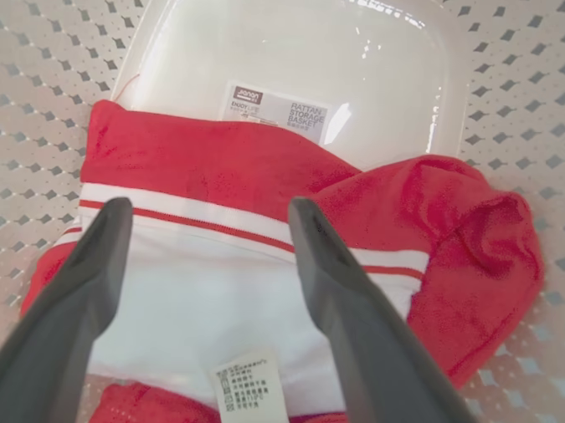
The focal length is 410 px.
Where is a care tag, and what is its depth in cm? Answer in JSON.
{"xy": [249, 393], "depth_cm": 16.0}
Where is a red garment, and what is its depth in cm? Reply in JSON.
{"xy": [199, 293], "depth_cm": 17.0}
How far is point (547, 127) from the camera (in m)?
0.156
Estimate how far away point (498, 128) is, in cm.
18.3
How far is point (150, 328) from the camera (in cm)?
16.8
